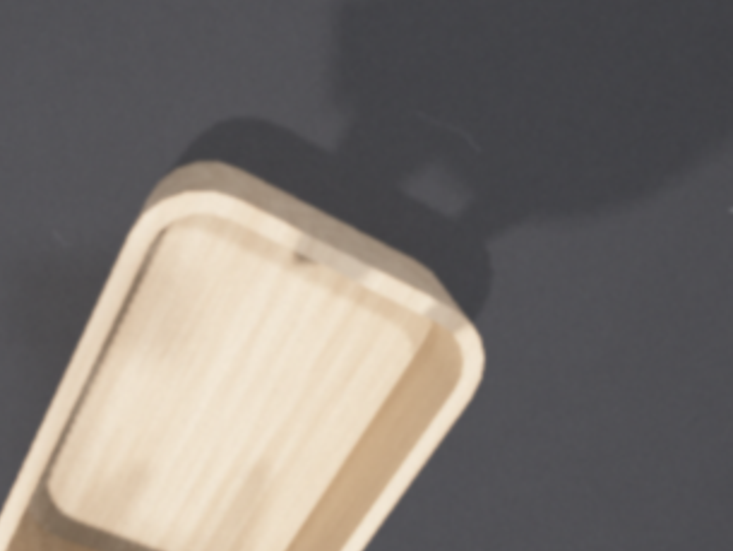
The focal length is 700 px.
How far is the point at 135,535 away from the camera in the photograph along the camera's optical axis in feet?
0.658

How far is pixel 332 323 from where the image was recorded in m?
0.188

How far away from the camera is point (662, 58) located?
18.3cm

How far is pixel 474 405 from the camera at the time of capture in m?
0.208

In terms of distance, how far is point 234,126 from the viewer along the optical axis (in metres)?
0.170

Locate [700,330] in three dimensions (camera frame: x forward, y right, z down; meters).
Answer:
(0.212, 0.093, 0.017)

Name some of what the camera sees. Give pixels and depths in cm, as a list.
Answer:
- tray (229, 424): 19.3 cm

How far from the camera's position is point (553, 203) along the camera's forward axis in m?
0.191

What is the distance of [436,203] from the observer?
7.30 inches

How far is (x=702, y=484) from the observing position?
232 mm
